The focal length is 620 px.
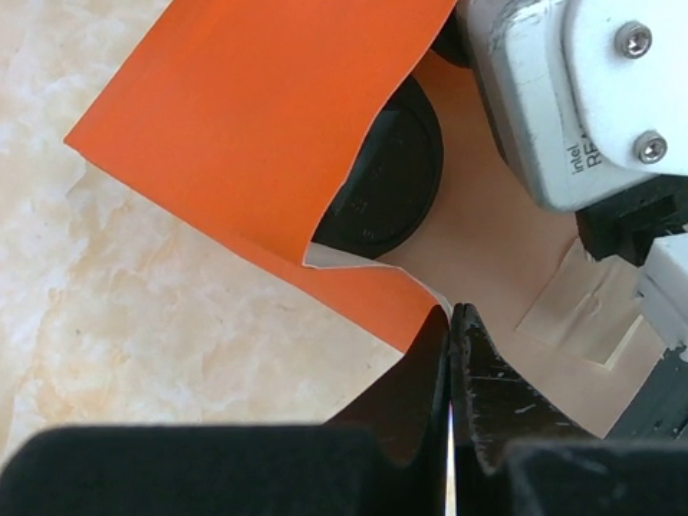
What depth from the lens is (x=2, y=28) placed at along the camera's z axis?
0.40 meters

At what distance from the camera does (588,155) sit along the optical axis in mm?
101

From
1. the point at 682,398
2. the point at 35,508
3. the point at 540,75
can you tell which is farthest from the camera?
the point at 682,398

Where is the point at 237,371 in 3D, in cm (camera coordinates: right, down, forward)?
(-6.0, 6.6, 37.9)

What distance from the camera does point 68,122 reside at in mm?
394

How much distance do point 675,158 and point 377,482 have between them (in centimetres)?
8.8

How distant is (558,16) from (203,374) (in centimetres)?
32.6

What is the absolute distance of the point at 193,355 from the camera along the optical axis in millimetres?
380

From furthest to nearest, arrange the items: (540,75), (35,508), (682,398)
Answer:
(682,398) > (540,75) > (35,508)

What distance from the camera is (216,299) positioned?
0.38m

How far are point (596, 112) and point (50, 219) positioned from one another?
0.36 meters

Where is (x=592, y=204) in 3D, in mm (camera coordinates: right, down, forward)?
(45, -10, 106)

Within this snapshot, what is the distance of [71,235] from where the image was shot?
15.25 inches

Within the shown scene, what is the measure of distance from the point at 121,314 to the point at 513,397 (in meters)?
0.33

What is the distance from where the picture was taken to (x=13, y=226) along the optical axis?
388 mm

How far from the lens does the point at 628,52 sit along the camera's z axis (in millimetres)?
88

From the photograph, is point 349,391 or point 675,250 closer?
point 675,250

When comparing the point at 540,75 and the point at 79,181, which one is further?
the point at 79,181

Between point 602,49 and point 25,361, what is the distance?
0.37 metres

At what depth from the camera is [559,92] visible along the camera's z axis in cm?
9.5

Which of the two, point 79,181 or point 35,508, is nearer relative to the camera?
point 35,508

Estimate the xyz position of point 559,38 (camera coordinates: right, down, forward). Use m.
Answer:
(0.033, -0.034, 0.092)
